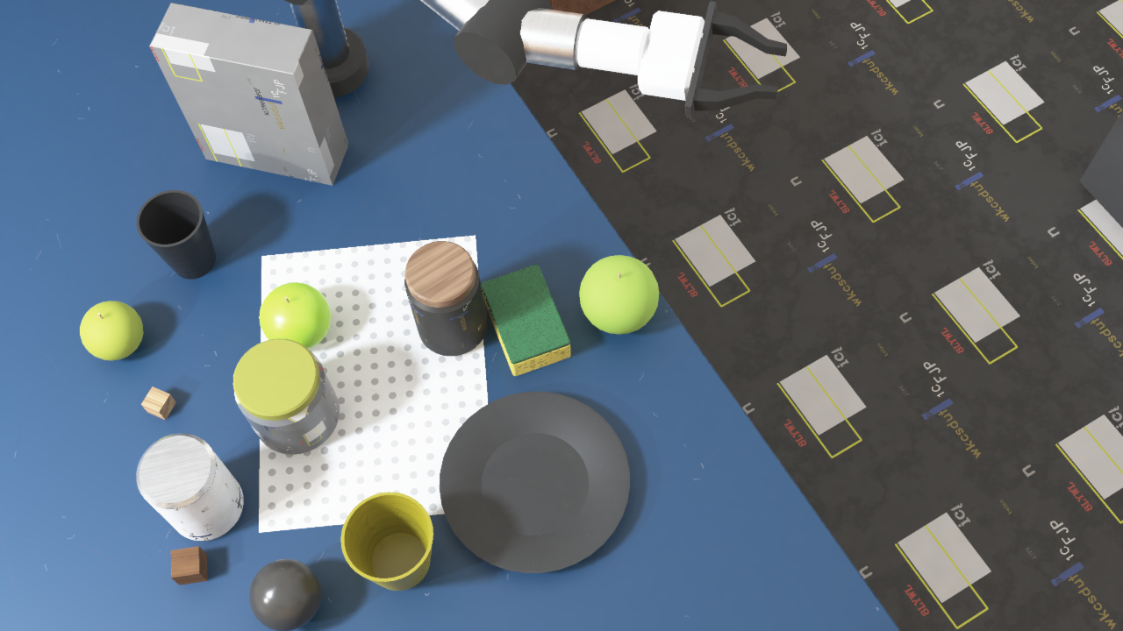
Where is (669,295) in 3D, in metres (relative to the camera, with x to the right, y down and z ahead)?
(0.174, -0.032, 2.065)

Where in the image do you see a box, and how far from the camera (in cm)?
[252,92], 131.6 cm

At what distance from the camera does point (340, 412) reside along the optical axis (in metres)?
1.326

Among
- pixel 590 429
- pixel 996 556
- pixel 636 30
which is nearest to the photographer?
pixel 636 30

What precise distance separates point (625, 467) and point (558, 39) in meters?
0.426

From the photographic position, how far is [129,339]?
1327 mm

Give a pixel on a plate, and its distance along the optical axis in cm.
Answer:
(534, 482), 128.2 cm

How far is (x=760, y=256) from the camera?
209.2cm

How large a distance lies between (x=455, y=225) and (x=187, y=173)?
317mm

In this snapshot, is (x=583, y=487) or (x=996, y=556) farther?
(x=996, y=556)

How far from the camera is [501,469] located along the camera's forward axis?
1289 mm

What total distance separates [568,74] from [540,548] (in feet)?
3.971

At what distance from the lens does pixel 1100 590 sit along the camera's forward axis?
1834 millimetres

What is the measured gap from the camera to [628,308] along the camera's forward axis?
51.11 inches

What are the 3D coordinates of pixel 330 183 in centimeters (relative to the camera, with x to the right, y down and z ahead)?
(-26.0, -14.8, 144.7)

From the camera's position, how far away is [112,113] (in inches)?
59.23

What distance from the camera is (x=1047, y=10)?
229.6 centimetres

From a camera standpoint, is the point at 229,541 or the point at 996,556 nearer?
the point at 229,541

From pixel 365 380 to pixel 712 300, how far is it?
0.850 metres
